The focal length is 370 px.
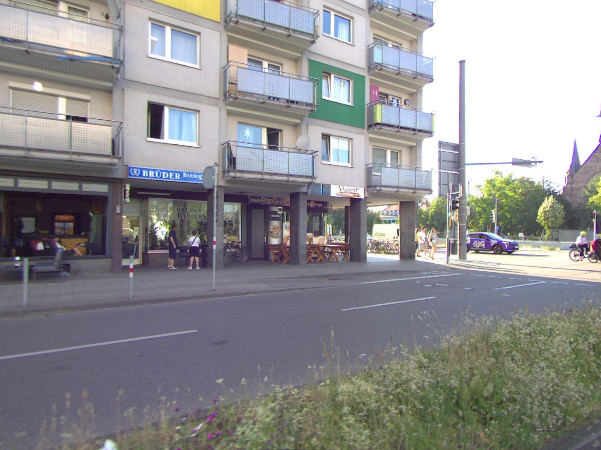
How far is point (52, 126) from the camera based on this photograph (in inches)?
411

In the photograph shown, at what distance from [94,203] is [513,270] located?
17.2 meters

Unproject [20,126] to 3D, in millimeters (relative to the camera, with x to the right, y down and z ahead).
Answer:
(-7833, -2660, 10249)

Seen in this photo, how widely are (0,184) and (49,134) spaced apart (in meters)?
2.16

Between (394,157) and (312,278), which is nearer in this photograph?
(312,278)

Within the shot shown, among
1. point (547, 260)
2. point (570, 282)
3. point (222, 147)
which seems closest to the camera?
point (570, 282)

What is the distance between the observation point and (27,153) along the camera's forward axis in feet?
33.6

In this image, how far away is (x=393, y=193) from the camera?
63.1 feet

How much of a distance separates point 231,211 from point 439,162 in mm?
13002

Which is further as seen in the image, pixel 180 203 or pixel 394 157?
pixel 394 157

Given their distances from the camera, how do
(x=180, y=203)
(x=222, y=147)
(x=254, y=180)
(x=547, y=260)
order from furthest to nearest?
(x=547, y=260) > (x=180, y=203) > (x=254, y=180) > (x=222, y=147)

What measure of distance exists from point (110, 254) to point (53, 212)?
694 cm

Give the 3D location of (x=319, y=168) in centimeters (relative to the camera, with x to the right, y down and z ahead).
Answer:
(84, -243, 1660)

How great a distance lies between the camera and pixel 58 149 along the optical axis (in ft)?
38.1

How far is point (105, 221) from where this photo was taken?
12167 mm

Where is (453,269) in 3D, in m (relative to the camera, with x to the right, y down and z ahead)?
(6.23, 1.74, 15.20)

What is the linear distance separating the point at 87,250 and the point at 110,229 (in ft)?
10.9

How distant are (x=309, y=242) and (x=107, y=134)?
32.8 ft

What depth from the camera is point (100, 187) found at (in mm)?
12192

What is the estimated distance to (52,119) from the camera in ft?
34.4

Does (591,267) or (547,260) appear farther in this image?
(547,260)

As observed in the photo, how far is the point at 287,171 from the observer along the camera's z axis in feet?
47.9

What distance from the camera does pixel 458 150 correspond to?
22.5 m
